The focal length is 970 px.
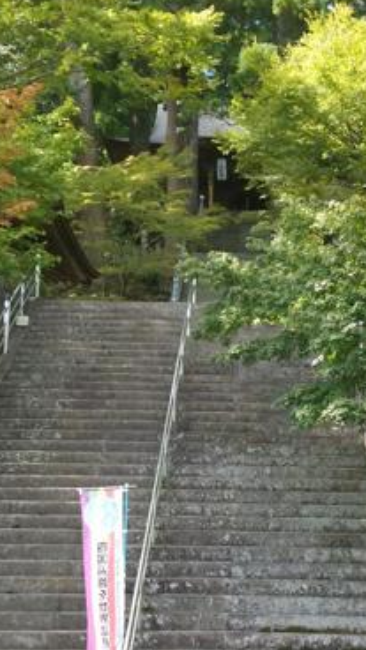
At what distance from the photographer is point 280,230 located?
42.5ft

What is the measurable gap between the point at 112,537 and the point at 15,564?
271 cm

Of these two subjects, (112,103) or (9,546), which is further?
(112,103)

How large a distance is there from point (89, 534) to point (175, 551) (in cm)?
266

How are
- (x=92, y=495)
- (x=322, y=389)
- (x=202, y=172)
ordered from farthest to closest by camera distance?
(x=202, y=172)
(x=322, y=389)
(x=92, y=495)

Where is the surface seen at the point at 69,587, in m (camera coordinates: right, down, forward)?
(-1.18, 2.76, 10.39)

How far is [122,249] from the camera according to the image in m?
22.3

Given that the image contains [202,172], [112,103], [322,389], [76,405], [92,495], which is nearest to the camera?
[92,495]

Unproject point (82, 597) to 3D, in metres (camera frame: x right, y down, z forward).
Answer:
(-1.04, 2.83, 10.22)

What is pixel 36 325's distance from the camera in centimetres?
1640

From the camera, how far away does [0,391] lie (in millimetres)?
14378

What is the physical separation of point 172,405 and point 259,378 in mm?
1979

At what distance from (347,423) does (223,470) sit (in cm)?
273

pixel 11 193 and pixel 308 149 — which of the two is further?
pixel 308 149

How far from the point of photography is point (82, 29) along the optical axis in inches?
552

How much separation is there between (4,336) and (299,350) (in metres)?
6.16

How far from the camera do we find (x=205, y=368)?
1525 cm

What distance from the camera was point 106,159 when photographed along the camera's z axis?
25.2m

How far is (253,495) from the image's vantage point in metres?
12.0

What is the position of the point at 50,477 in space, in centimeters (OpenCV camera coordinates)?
(-164, 190, 1228)

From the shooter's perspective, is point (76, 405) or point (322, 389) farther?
point (76, 405)

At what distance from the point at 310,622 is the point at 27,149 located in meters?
6.81

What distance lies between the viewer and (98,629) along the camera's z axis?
8.38 metres
